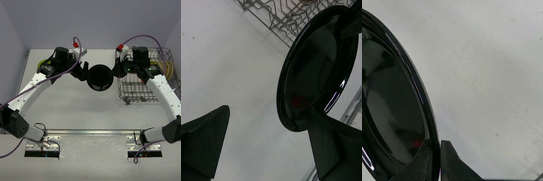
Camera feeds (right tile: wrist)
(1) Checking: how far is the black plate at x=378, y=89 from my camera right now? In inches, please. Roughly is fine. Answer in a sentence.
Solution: The camera is 8 in from the black plate at x=378, y=89.
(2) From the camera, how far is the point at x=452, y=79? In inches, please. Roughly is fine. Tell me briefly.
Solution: Close to 18 in.
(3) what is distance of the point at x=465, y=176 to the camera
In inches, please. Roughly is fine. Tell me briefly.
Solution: Looks like 3 in.
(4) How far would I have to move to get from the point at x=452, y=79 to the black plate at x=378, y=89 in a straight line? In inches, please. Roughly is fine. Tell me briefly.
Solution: Straight line: 10 in.
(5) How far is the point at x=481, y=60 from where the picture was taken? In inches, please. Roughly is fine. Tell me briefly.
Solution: 17 in or so.
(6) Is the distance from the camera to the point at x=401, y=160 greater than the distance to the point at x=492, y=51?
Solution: no
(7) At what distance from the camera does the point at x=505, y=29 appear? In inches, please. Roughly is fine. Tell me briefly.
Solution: 17 in or so.
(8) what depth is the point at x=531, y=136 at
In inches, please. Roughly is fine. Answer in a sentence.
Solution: It's roughly 15 in from the lens.
